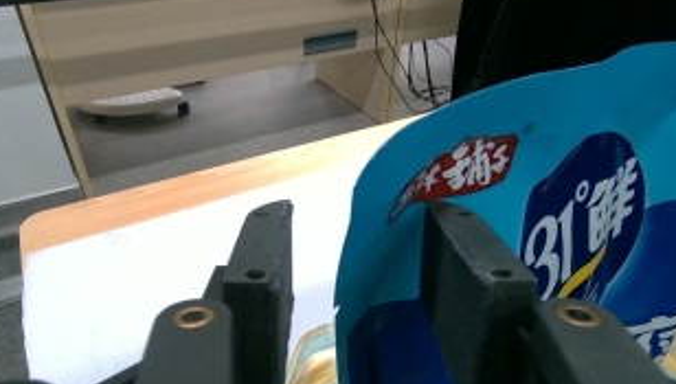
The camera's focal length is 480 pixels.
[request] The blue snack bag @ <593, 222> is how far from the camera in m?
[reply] ~0.152 m.
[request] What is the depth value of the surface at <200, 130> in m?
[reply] ~1.888 m.
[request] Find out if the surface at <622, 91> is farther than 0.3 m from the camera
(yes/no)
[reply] No.
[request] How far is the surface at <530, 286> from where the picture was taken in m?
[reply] ~0.075 m.
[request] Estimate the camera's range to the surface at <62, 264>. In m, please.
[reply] ~0.405 m.
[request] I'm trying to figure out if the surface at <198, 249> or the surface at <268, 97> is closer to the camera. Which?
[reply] The surface at <198, 249>.
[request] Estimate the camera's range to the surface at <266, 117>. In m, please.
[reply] ~2.006 m.
